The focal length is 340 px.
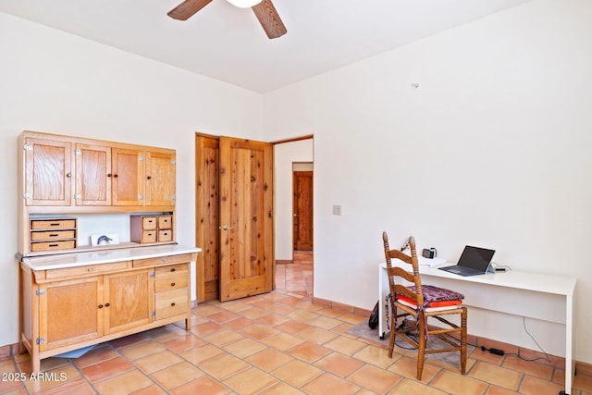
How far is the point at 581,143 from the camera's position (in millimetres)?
2502

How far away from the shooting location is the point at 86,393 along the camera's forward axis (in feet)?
7.48

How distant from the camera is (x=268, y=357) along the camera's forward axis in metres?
2.79

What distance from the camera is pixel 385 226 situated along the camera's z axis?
359 cm

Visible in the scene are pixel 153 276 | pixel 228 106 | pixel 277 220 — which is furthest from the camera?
pixel 277 220

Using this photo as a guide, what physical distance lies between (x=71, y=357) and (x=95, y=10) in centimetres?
287

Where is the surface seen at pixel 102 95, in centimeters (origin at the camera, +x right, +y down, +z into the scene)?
(-196, -103, 340)

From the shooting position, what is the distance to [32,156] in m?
2.71

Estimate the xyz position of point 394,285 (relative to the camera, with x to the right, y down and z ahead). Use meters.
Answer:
(0.81, 0.72, 2.76)

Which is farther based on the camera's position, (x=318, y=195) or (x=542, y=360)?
(x=318, y=195)

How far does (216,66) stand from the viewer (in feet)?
13.1

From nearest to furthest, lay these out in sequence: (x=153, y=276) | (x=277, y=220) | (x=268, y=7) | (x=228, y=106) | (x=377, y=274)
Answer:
(x=268, y=7), (x=153, y=276), (x=377, y=274), (x=228, y=106), (x=277, y=220)

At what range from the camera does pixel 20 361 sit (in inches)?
107

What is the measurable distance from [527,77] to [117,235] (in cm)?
399

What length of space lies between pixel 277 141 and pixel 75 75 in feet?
8.04

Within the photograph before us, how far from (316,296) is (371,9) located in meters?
3.19

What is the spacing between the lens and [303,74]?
13.9 ft

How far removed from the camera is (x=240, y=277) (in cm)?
446

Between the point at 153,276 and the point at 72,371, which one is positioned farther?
the point at 153,276

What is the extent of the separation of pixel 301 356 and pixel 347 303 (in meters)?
1.28

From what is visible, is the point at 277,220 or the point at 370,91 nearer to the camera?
the point at 370,91

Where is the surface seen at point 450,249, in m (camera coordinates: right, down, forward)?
(1.43, 0.48, 3.12)

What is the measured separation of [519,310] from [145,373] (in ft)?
9.81
